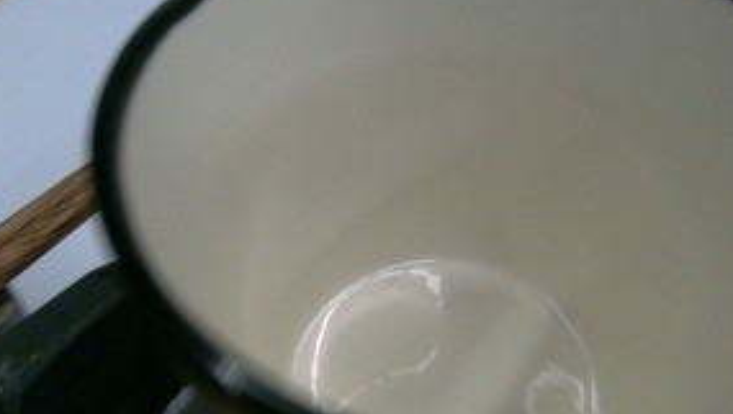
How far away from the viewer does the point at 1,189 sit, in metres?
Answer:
around 0.194 m
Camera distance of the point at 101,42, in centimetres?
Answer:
around 25.0 cm
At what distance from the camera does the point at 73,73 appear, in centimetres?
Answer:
around 23.6 cm
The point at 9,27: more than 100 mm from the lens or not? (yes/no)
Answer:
yes
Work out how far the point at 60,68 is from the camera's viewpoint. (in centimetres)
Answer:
around 23.9 cm
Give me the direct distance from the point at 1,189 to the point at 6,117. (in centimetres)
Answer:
around 4.0 cm
